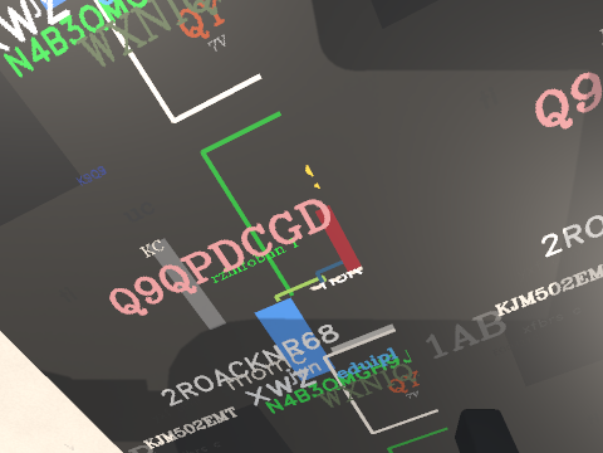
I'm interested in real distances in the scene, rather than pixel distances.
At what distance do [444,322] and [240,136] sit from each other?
57 mm

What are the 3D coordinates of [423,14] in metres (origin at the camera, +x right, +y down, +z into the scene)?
(0.019, -0.032, 0.082)

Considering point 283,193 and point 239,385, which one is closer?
point 283,193

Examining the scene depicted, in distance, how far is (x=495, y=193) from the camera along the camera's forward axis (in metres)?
0.10

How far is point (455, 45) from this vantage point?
0.09 metres

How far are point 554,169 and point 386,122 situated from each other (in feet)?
0.10

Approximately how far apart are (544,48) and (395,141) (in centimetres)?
2.7

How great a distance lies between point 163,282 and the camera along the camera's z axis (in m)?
0.10

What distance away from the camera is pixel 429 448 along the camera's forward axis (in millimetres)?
131

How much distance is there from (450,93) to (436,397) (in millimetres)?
70

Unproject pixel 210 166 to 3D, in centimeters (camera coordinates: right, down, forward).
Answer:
(-1.6, -1.0, 9.3)

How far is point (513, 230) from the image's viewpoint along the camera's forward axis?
102mm

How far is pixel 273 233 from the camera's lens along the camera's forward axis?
100 millimetres

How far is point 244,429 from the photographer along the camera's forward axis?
0.13 meters

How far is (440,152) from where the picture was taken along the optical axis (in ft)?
0.31
